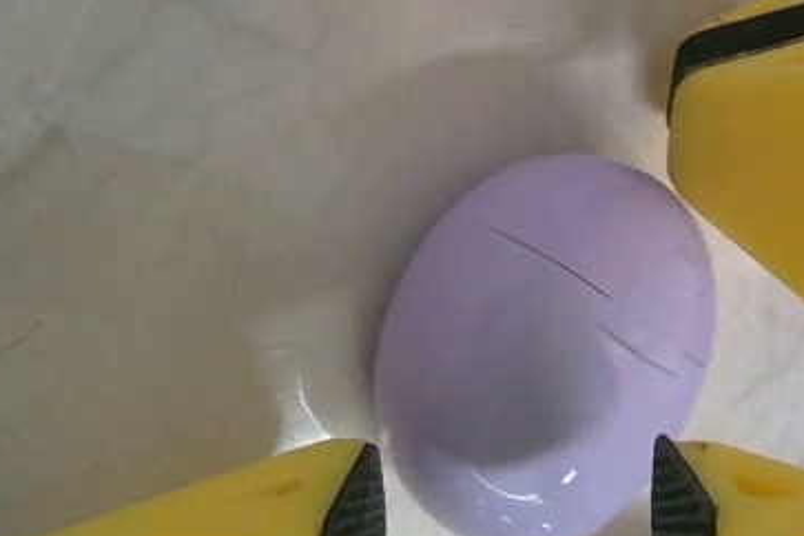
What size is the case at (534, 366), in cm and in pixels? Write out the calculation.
True size ≈ 4.7 cm
Endpoints: (452, 532), (633, 169)
Size in pixels = √((633 − 452)² + (532 − 169)²) = 406 px
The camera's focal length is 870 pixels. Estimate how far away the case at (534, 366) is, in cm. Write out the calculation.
Depth = focal length × true size / size in pixels = 870 × 4.7 / 406 = 10.1 cm
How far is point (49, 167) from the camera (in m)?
0.075
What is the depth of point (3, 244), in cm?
7.3
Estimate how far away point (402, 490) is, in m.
0.111
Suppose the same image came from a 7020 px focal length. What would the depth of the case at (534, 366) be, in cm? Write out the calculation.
Depth = focal length × true size / size in pixels = 7020 × 4.7 / 406 = 81.3 cm
